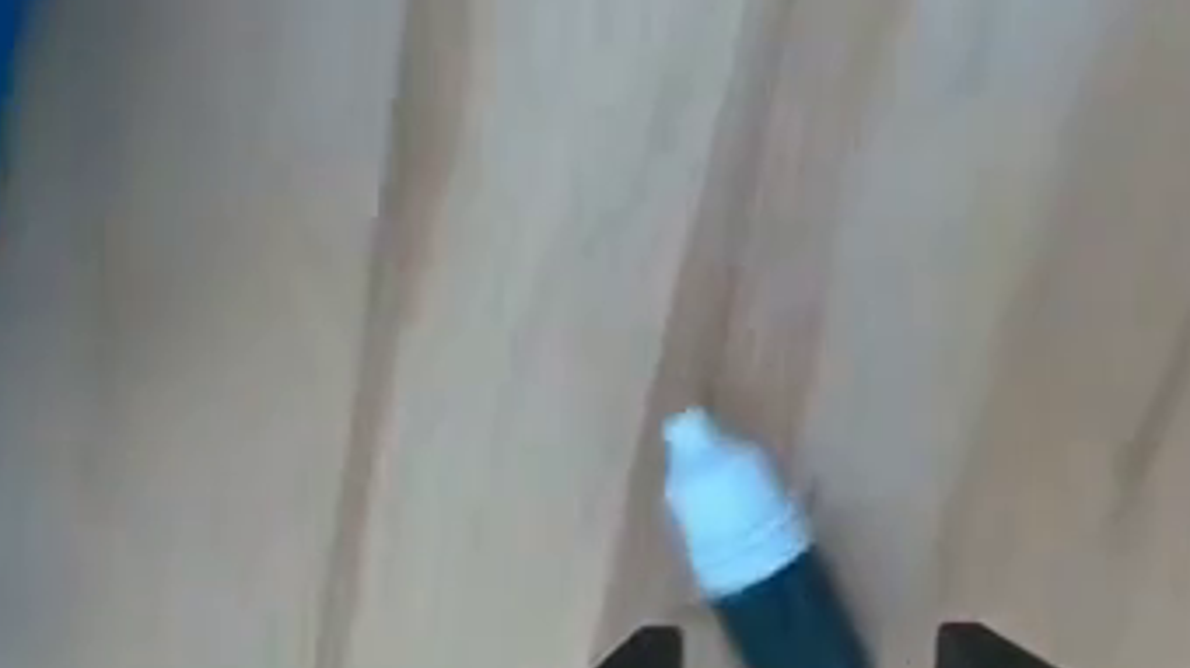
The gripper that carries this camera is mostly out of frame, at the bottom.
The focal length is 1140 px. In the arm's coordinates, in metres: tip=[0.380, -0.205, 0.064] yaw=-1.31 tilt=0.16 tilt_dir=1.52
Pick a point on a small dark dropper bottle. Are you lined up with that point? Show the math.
Small dark dropper bottle: pixel (743, 536)
Going straight down, the gripper lands at: (830, 456)
Offset right in the picture ≈ -0.012 m
Offset up in the picture ≈ -0.007 m
Picture right, in the arm's axes = (cos(yaw), sin(yaw)) = (cos(-1.31), sin(-1.31)) = (0.258, -0.966)
Picture up, in the arm's axes = (-sin(yaw), cos(yaw)) = (0.966, 0.258)
Move = offset right · picture right + offset up · picture up = -0.012 · (0.258, -0.966) + (-0.007) · (0.966, 0.258) = (-0.010, 0.010) m
Goal = tip + move = (0.380, -0.205) + (-0.010, 0.010) = (0.370, -0.195) m
Length of the move = √((-0.010)² + 0.010²) = 0.014 m
Lined up (within 0.02 m)? 0.014 < 0.02, so yes
